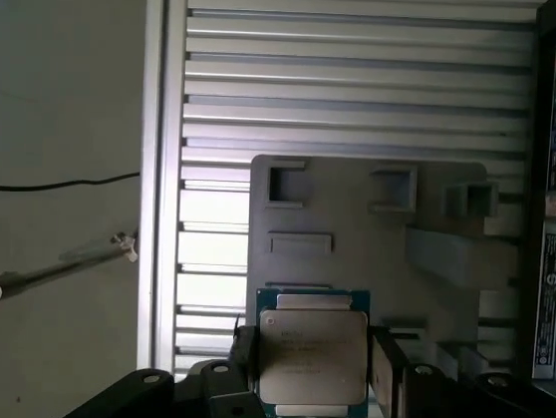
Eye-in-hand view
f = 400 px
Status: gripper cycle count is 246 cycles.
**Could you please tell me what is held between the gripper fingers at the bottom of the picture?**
A computer processor (CPU)

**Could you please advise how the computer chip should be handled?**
Gently, by its edges

**Which object lies further away from the lens, point (531, 219) or point (284, 354)?**
point (531, 219)

**Of the two, point (414, 4) and point (262, 333), which is closest to the camera?**
point (262, 333)

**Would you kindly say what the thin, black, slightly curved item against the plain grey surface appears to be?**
A black cable

**please estimate depth for the cpu at pixel (314, 360)
(in cm) Leave out the unit.**
15.3

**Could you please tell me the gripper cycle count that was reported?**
The reported gripper cycle count is 246 cycles.

